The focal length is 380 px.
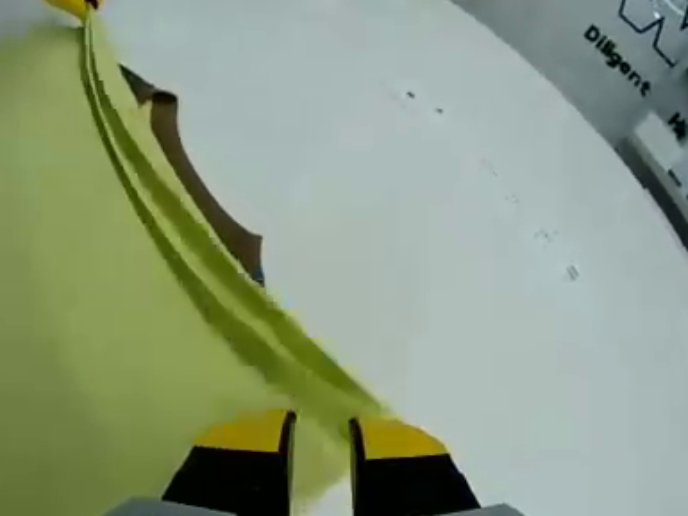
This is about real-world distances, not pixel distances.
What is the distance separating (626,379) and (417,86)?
1.174 feet

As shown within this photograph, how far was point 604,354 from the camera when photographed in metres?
0.265

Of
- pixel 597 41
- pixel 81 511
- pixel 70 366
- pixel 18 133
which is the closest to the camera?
pixel 81 511

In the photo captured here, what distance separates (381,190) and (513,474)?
19.7 centimetres

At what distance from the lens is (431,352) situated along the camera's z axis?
196 millimetres

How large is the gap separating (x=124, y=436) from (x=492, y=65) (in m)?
0.679

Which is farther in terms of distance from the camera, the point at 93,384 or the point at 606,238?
the point at 606,238

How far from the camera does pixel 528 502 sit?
16.7cm

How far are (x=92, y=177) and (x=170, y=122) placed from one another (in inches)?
2.47

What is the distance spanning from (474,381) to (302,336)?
0.349 ft

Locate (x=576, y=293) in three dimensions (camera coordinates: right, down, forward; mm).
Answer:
(205, 33, 288)

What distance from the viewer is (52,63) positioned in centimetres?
18.5

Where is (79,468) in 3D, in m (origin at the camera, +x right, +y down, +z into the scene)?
(-0.097, 0.082, 0.100)

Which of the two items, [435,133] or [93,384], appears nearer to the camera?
[93,384]

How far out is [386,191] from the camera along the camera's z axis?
24.9cm

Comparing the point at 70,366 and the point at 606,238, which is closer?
the point at 70,366

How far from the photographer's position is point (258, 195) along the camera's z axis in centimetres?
20.4

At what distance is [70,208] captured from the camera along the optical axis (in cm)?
15.0

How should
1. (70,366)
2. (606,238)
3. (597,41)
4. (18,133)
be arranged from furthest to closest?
(597,41) → (606,238) → (18,133) → (70,366)

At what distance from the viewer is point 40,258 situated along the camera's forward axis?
132mm

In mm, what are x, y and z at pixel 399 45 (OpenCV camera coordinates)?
(74, -264, 417)

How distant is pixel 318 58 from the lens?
0.318 metres

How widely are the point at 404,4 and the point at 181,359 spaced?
669mm
